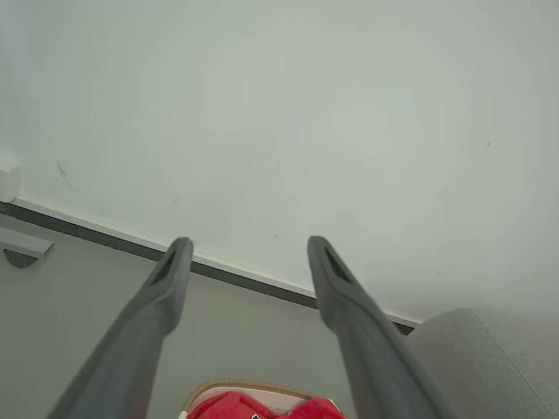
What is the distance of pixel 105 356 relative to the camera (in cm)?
5.6

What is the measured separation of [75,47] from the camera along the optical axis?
1.654 feet

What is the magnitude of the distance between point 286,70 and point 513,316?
0.662 metres

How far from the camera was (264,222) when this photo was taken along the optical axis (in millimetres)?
725

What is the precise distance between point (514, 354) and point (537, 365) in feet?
0.107

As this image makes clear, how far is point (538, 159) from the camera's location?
699mm

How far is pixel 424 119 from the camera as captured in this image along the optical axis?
63.6cm

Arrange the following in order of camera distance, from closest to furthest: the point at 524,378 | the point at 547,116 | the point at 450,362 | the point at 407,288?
1. the point at 524,378
2. the point at 450,362
3. the point at 547,116
4. the point at 407,288

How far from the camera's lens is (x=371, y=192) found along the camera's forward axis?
708mm

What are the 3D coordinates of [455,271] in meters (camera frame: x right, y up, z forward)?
(0.497, -0.178, 0.853)

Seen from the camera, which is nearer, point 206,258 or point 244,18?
point 244,18

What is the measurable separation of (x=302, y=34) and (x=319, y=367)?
29.02 inches

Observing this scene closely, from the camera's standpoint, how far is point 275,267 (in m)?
0.798

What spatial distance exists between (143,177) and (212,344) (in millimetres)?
422

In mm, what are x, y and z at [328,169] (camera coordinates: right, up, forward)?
(109, 90, 671)

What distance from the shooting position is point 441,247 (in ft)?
2.639

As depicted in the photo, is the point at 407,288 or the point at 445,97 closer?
the point at 445,97

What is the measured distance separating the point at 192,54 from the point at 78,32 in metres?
0.217

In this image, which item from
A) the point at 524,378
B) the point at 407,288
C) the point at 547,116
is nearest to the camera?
the point at 524,378

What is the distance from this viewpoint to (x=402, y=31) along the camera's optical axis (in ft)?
1.822

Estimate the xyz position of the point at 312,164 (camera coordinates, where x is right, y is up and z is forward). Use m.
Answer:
(0.074, 0.102, 0.662)

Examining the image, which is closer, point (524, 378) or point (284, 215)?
point (524, 378)

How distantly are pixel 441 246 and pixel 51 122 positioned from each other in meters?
0.995
